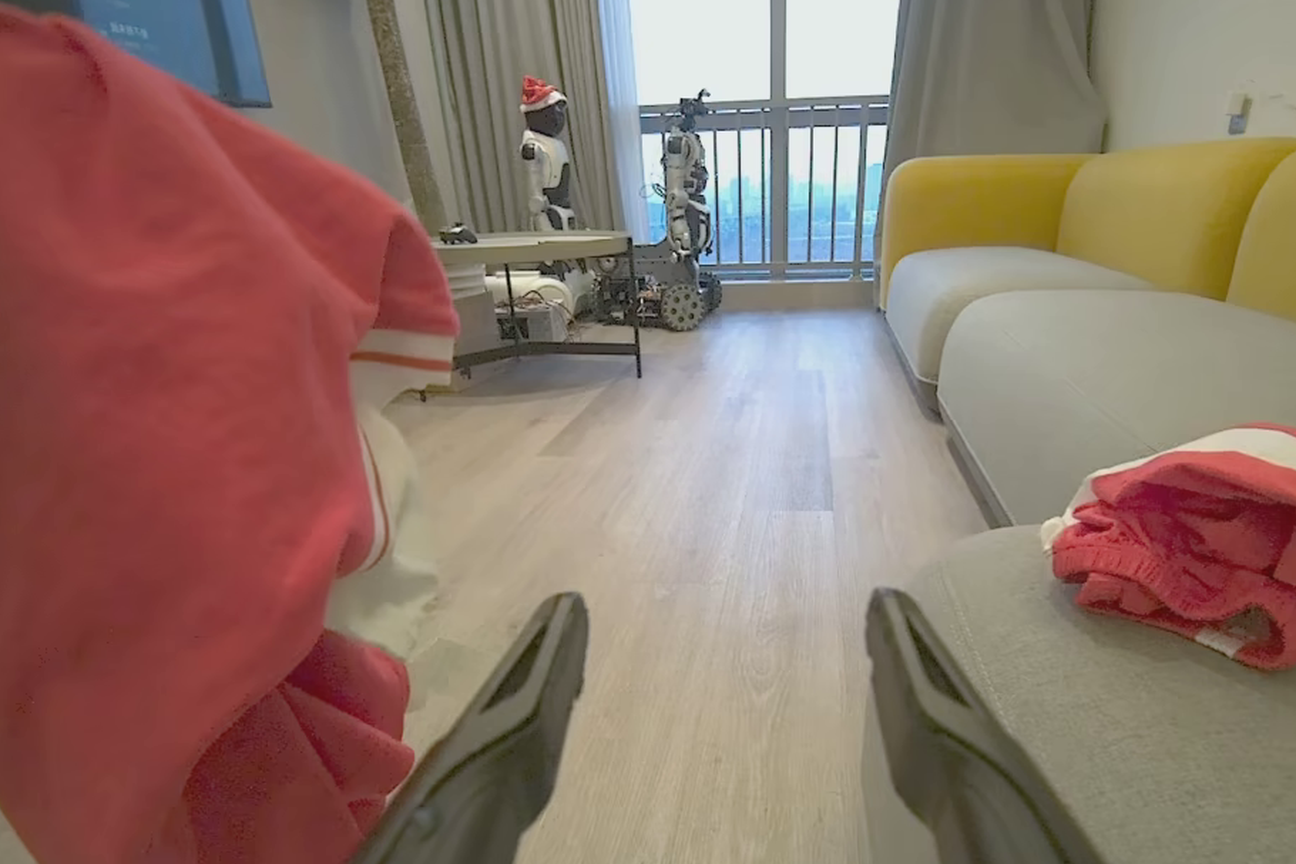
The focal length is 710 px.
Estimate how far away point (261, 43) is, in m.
2.314
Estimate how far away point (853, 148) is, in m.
3.704
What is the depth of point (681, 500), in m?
1.521
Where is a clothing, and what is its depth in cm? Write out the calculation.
Position in the image: (1244, 540)
Opposite edges: (1233, 656), (1259, 424)
Span in pixels = √((1259 − 1233)² + (656 − 424)²) = 233 px
Real span ≈ 11.8 cm
Distance = focal length × real span / span in pixels = 710 × 11.8 / 233 = 36.0 cm
